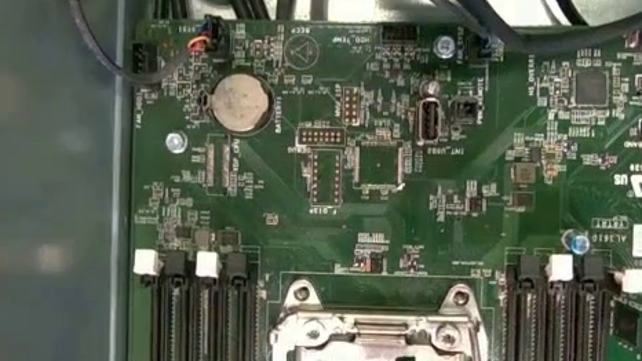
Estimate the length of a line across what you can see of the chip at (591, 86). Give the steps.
Physical size ≈ 1.3 cm
Edges: (591, 69), (591, 105)
Apparent size = 105 − 69 = 36 px
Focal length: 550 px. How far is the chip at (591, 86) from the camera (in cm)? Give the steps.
Distance = focal length × physical size ÷ apparent size = 550 × 1.3 ÷ 36 = 19.9 cm
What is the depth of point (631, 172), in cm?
19.1
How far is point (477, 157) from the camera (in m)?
0.192
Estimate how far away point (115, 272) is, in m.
0.188
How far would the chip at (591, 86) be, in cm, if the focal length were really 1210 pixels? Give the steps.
Distance = focal length × physical size ÷ apparent size = 1210 × 1.3 ÷ 36 = 43.7 cm
